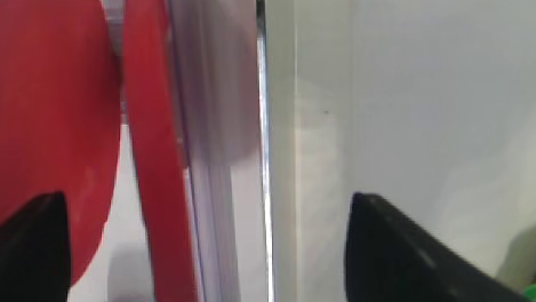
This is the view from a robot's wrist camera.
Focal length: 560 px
(1) Side of the wider slice @ [24, 122] with respect to the end effector: left or right?
Solution: Left
(2) What horizontal-and-vertical displacement aligns the gripper with the thin slice @ [156, 179]?
Solution: 1.0 centimeters left, 1.6 centimeters up
